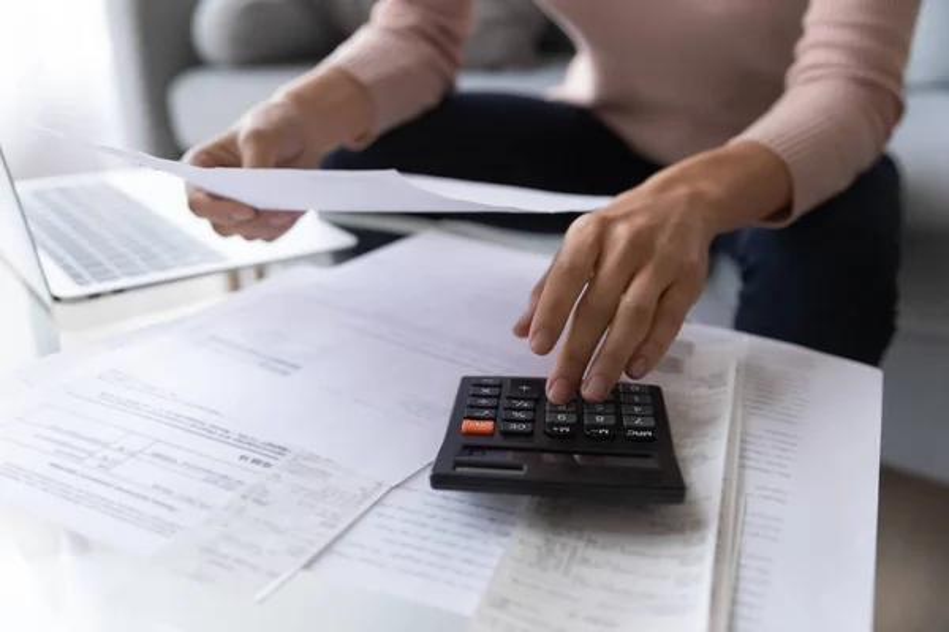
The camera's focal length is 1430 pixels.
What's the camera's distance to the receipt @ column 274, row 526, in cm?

about 60.8cm

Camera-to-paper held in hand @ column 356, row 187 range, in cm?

about 70.9cm

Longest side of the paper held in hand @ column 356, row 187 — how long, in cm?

about 28.3cm

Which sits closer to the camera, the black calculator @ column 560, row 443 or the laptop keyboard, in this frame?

the black calculator

